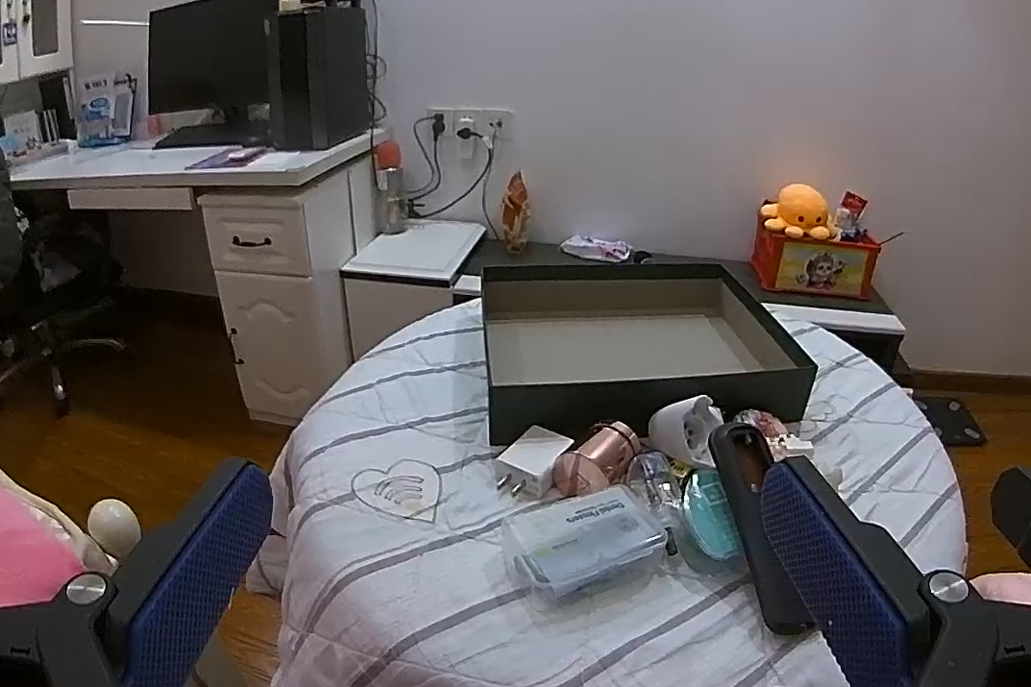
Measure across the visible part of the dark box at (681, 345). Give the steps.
True size ≈ 29.8 cm
Endpoints: (487, 356), (795, 340)
Size in the image = √((795 - 487)² + (356 - 340)²) = 308 px
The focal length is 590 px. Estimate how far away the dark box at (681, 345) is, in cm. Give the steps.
Depth = focal length × true size / size in the image = 590 × 29.8 / 308 = 57.1 cm
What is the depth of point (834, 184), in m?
1.53
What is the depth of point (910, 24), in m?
1.29
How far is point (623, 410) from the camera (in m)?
0.45
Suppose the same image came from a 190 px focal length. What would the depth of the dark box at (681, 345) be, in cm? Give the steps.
Depth = focal length × true size / size in the image = 190 × 29.8 / 308 = 18.4 cm
